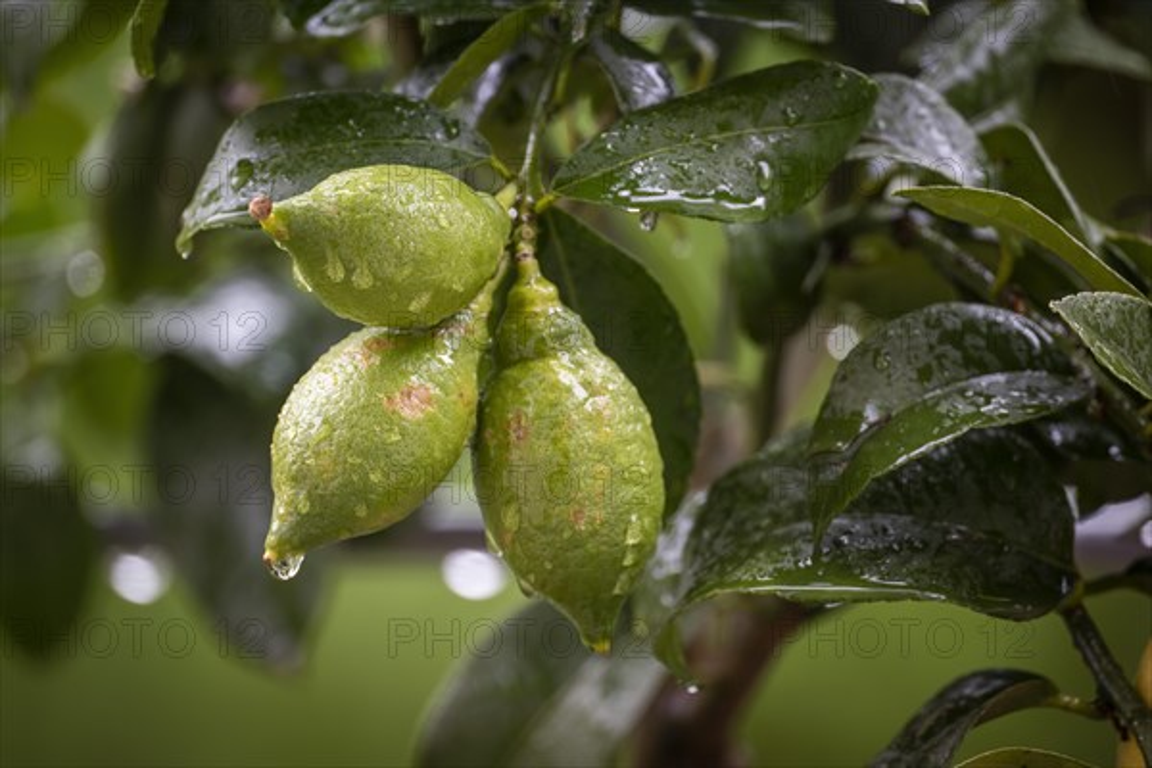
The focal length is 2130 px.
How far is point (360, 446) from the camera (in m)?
0.42
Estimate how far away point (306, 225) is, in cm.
41.3
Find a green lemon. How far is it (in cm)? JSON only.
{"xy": [565, 463], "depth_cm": 42.5}
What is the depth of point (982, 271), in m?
0.57
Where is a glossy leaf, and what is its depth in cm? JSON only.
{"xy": [891, 534], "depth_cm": 48.8}
